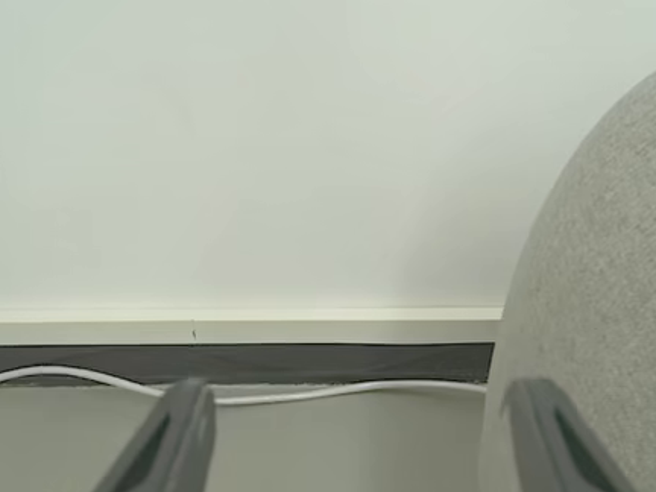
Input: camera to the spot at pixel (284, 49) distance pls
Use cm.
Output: approx. 43.6 cm
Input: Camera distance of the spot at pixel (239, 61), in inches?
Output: approx. 17.4 in
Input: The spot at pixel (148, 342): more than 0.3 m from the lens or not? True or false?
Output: true
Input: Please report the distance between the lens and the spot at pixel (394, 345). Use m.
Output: approx. 0.553 m
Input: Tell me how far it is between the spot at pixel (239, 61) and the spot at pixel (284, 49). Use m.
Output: approx. 0.027 m
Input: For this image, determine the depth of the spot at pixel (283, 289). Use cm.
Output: approx. 53.9 cm
